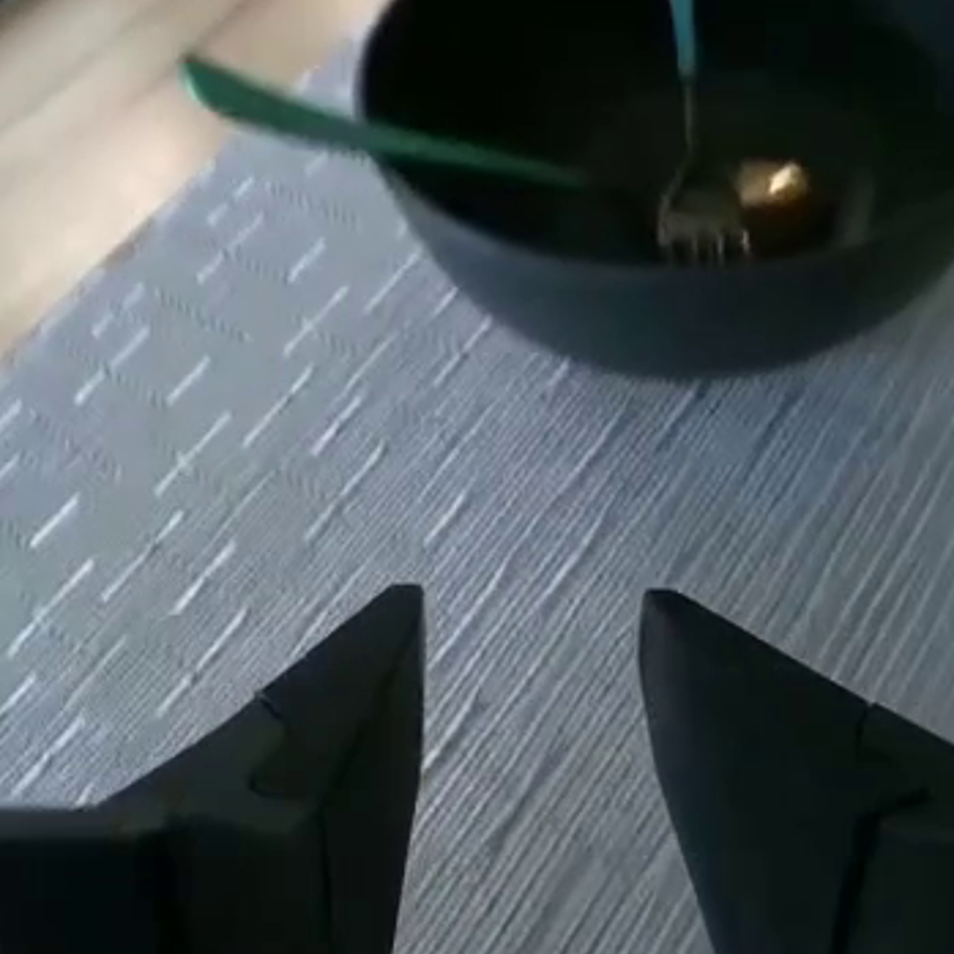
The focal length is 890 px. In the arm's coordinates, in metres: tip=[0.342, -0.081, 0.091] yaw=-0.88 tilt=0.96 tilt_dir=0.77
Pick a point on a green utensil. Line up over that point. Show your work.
Green utensil: at (225, 91)
Going straight down, the gripper lands at: (566, 819)
Gap right in the image ≈ -0.054 m
Gap up in the image ≈ 0.104 m
Image right, in the arm's axes = (cos(yaw), sin(yaw)) = (cos(-0.88), sin(-0.88)) = (0.637, -0.771)
Image up, in the arm's axes = (-sin(yaw), cos(yaw)) = (0.771, 0.637)
Move = gap right · image right + gap up · image up = -0.054 · (0.637, -0.771) + 0.104 · (0.771, 0.637) = (0.046, 0.108) m
Goal = tip + move = (0.342, -0.081) + (0.046, 0.108) = (0.388, 0.027) m
Distance to move = √(0.046² + 0.108²) = 0.117 m
Lined up before moving (within 0.02 m)? 0.117 ≥ 0.02, so no
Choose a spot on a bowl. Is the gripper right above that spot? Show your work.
Bowl: at (900, 80)
Going straight down, the gripper lands at: (566, 819)
Gap right in the image ≈ 0.096 m
Gap up in the image ≈ 0.163 m
Image right, in the arm's axes = (cos(yaw), sin(yaw)) = (cos(-0.88), sin(-0.88)) = (0.637, -0.771)
Image up, in the arm's axes = (-sin(yaw), cos(yaw)) = (0.771, 0.637)
Move = gap right · image right + gap up · image up = 0.096 · (0.637, -0.771) + 0.163 · (0.771, 0.637) = (0.187, 0.030) m
Goal = tip + move = (0.342, -0.081) + (0.187, 0.030) = (0.529, -0.051) m
Distance to move = √(0.187² + 0.030²) = 0.189 m
Lined up (within 0.02 m)? 0.189 ≥ 0.02, so no
